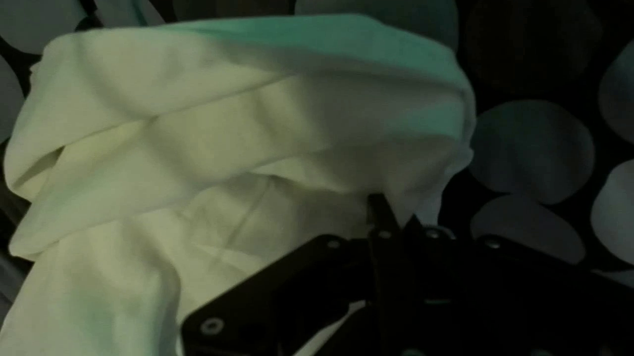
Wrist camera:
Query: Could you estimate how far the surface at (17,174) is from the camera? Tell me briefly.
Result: The camera sees the surface at (17,174) at a depth of 0.179 meters.
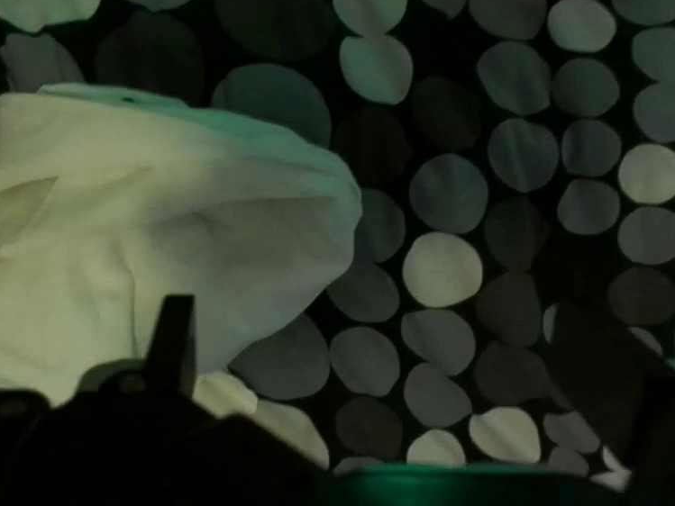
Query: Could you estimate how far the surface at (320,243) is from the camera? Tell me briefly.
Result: The camera sees the surface at (320,243) at a depth of 0.408 meters.
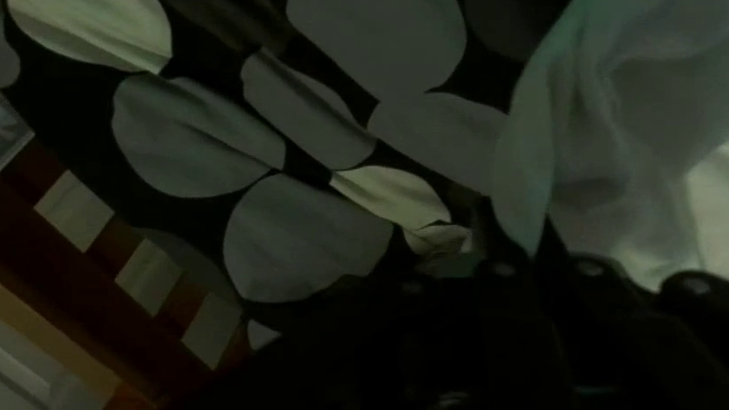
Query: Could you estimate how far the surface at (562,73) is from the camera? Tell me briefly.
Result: The camera sees the surface at (562,73) at a depth of 0.141 meters.
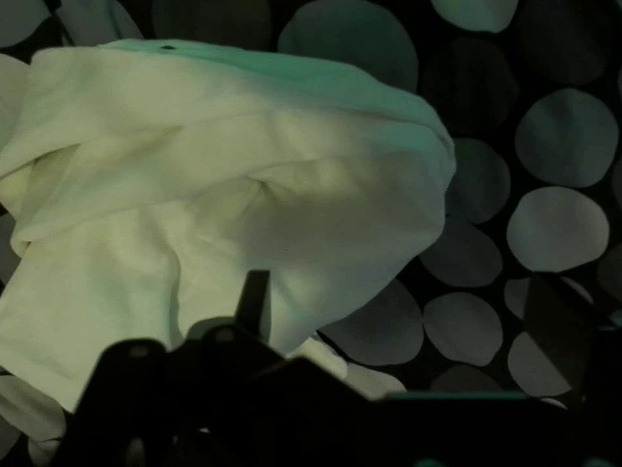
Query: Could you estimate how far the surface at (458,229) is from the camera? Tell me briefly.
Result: The camera sees the surface at (458,229) at a depth of 0.295 meters.
